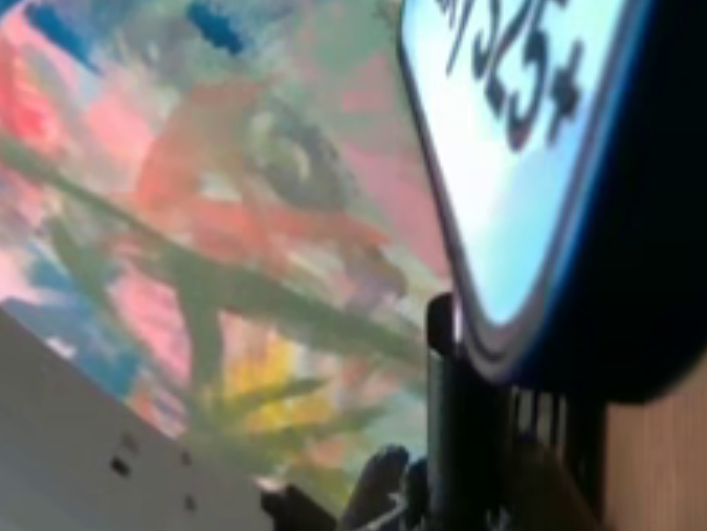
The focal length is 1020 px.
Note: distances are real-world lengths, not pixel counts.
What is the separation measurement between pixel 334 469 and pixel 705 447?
973 millimetres

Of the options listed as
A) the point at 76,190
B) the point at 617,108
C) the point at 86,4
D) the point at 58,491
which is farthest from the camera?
the point at 76,190

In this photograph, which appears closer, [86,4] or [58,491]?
[58,491]

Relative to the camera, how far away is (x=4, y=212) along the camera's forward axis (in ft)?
3.737

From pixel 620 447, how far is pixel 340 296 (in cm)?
65.1

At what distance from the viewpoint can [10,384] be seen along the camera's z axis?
0.331 m

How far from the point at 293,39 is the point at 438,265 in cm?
29.4

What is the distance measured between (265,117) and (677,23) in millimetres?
952

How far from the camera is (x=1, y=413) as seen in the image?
32.7cm

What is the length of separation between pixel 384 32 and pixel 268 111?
0.150 m

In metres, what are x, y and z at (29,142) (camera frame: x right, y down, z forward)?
(-0.327, -0.128, 1.058)

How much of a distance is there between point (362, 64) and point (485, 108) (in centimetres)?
86.8

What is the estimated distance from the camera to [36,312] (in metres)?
1.250

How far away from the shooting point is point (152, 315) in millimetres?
1218

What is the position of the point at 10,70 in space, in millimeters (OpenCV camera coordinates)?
(-328, -190, 995)

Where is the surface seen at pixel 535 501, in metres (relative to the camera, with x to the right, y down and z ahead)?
(0.014, 0.018, 0.082)

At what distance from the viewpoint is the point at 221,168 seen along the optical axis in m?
1.032

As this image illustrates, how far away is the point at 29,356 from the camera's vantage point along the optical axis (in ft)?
1.119

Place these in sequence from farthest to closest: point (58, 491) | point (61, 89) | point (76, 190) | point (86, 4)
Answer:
point (76, 190)
point (61, 89)
point (86, 4)
point (58, 491)

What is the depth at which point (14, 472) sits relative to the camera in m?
0.327

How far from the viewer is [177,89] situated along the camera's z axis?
97.0cm

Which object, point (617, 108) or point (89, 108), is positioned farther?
point (89, 108)

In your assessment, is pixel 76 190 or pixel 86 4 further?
pixel 76 190
